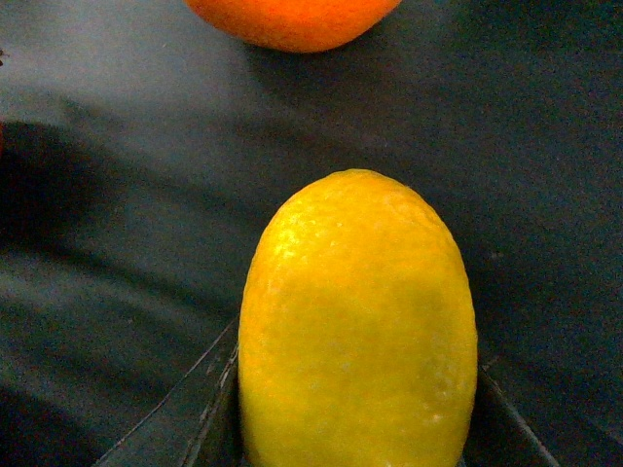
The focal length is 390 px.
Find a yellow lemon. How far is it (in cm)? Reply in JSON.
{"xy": [359, 322], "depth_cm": 6.6}
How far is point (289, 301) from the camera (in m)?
0.07
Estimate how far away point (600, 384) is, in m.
0.12
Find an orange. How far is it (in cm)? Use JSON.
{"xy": [293, 17], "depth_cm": 11.5}
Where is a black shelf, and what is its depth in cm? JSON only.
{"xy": [118, 146], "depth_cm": 16.5}
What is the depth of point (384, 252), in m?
0.07
